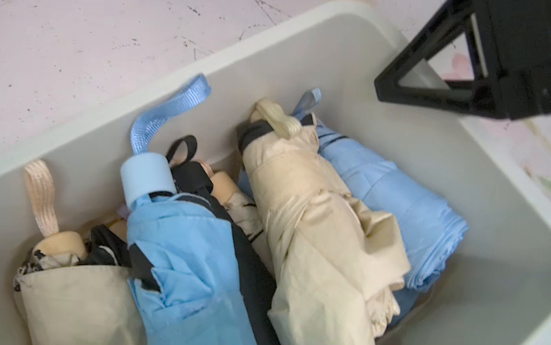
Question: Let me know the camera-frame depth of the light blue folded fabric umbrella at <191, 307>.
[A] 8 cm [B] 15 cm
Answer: [B]

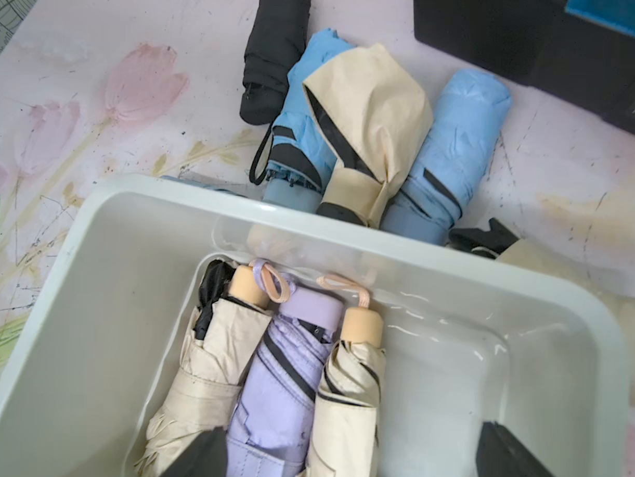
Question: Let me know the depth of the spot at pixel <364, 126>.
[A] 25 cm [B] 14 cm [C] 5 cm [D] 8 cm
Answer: [A]

